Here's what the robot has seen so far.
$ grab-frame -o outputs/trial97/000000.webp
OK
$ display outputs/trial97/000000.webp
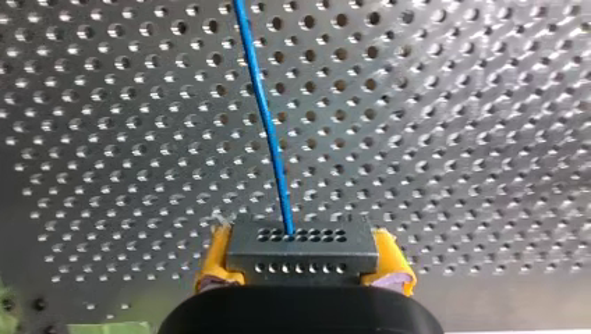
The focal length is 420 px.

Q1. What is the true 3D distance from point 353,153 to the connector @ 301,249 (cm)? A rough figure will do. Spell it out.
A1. Seventeen centimetres.

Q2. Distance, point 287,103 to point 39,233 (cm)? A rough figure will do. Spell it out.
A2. Twenty-one centimetres.

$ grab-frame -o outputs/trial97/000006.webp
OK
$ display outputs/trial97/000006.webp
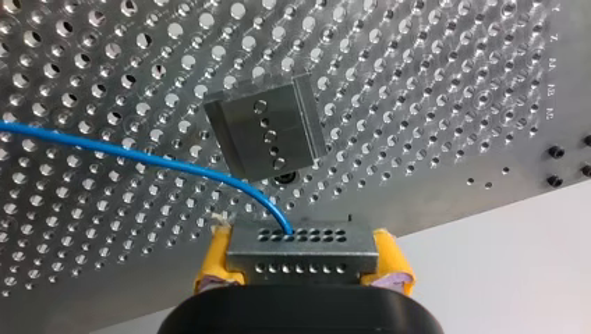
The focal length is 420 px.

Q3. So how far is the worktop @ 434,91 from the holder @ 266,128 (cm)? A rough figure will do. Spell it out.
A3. Seventeen centimetres.

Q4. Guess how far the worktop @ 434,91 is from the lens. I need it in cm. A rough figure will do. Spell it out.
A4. Thirty centimetres.

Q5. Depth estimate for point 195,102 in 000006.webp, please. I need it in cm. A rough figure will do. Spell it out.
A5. Twenty-eight centimetres.

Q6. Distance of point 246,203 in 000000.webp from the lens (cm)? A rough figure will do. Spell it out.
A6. Thirty centimetres.

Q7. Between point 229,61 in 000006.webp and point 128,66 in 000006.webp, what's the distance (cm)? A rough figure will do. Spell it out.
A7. Six centimetres.

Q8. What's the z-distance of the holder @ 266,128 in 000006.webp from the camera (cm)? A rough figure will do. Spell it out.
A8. Seventeen centimetres.

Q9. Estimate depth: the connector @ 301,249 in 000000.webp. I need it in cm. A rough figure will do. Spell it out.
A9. Thirteen centimetres.

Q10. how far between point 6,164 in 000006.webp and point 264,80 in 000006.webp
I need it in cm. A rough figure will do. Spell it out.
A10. Twenty-two centimetres.

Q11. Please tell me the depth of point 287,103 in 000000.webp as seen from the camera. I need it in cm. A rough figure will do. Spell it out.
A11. Twenty-seven centimetres.

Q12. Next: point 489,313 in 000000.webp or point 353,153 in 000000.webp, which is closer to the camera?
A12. Point 353,153 in 000000.webp.

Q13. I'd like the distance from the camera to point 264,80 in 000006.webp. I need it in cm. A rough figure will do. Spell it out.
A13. Eighteen centimetres.

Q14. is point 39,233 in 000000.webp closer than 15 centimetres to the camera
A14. No.

